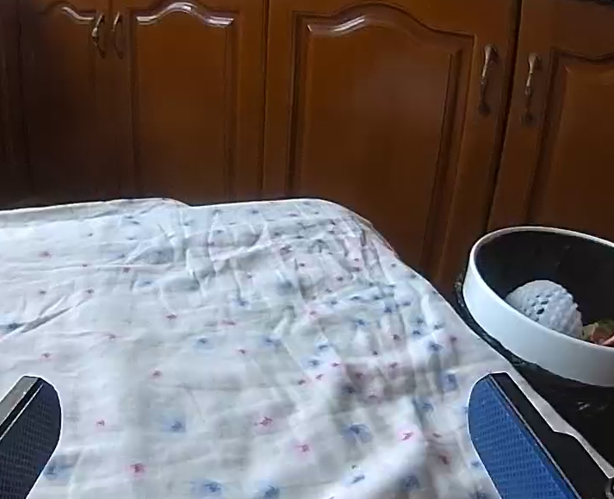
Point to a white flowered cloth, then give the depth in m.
[200, 355], 0.322 m

